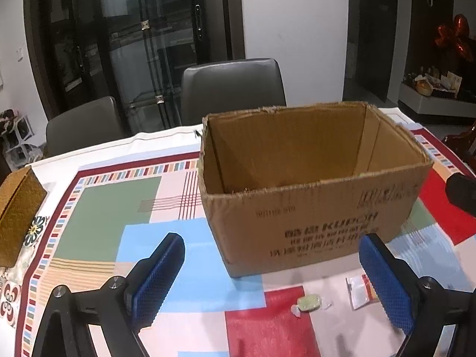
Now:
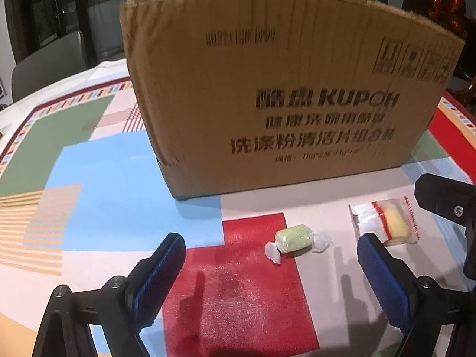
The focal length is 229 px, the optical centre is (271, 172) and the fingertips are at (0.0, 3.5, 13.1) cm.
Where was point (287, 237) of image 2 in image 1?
[304, 301]
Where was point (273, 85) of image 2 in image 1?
[294, 227]
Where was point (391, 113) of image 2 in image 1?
[373, 221]
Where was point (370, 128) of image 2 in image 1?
[359, 232]
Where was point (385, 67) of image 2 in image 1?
[366, 203]
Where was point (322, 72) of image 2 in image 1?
[323, 216]
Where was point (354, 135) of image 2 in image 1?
[347, 237]
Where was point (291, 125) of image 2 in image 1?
[306, 241]
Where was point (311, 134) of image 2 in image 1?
[319, 242]
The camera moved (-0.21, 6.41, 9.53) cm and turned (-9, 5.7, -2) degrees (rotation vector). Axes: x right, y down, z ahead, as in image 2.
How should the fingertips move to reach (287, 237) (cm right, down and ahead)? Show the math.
Same point in image 1: (304, 301)
Lens distortion: too large to triangulate
Depth ≈ 15.1 cm
Right of the camera = (x - centre x) × depth / focal length = (287 - 271) × 15.1 / 229 = 1.1 cm
Down from the camera = (y - centre y) × depth / focal length = (237 - 172) × 15.1 / 229 = 4.3 cm
Offset = (right, down, depth) - fingertips = (1.1, 4.3, 15.1) - (0.0, 3.5, 13.1) = (1.1, 0.8, 2.0) cm
Would the fingertips close on that exact spot? no
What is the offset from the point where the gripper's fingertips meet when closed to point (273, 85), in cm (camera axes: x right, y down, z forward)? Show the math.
Same point in image 1: (294, 227)
Lens distortion: too large to triangulate
Depth ≈ 11.5 cm
Right of the camera ≈ 0.1 cm
Down from the camera ≈ -4.6 cm
Offset = (right, down, depth) - fingertips = (0.1, -4.6, 11.5) - (0.0, 3.5, 13.1) = (0.1, -8.1, -1.6) cm
Would the fingertips close on that exact spot? no
